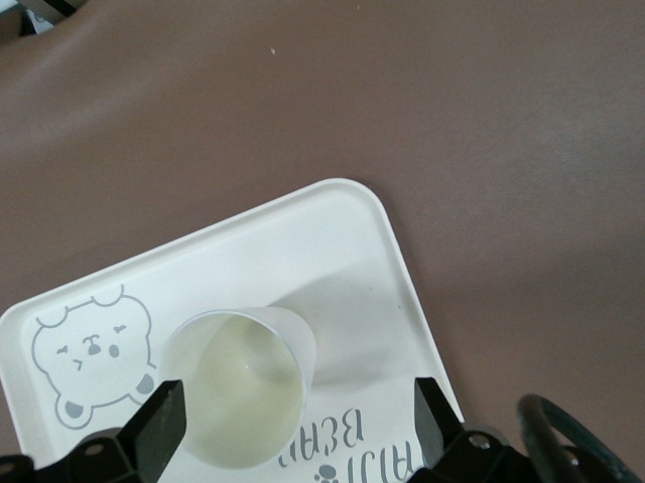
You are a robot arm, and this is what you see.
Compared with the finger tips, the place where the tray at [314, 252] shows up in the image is higher.
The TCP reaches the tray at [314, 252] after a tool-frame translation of 0.5 centimetres right, 4.2 centimetres up and 10.3 centimetres forward.
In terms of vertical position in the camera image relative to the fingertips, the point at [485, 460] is further down.
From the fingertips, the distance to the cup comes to 10.7 centimetres.
